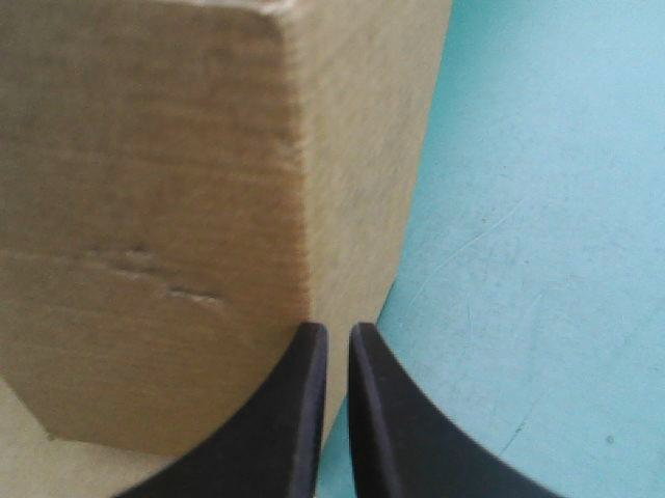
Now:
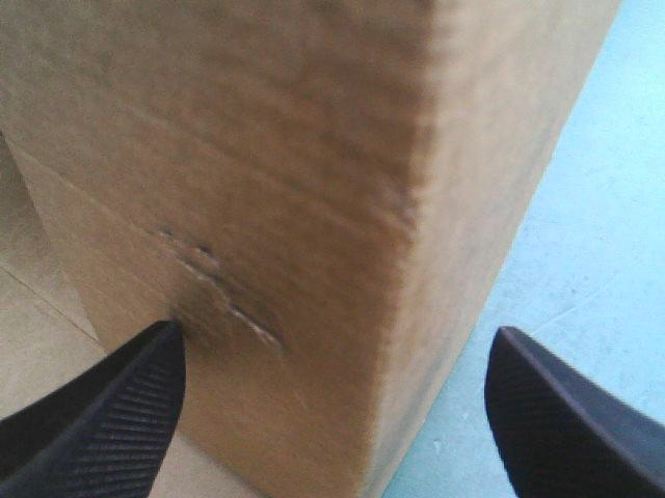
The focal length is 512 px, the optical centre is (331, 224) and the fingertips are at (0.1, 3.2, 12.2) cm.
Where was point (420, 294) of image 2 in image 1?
[318, 216]
